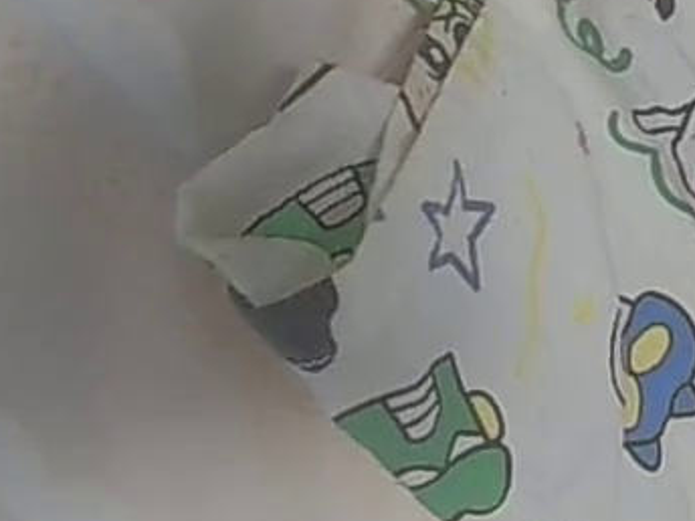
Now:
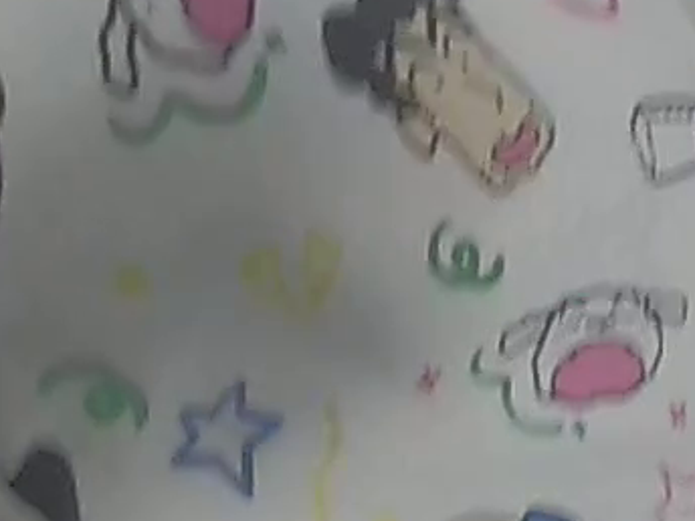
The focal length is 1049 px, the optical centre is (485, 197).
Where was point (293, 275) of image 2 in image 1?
out of view
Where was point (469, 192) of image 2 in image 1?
out of view
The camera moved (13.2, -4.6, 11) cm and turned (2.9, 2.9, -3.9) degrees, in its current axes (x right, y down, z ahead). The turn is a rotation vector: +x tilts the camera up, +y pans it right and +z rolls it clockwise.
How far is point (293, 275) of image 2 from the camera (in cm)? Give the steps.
In image 1: out of view, so can't triangulate
Estimated depth ~ 22.0 cm
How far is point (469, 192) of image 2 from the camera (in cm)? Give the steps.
In image 1: out of view, so can't triangulate
Estimated depth ~ 24.6 cm
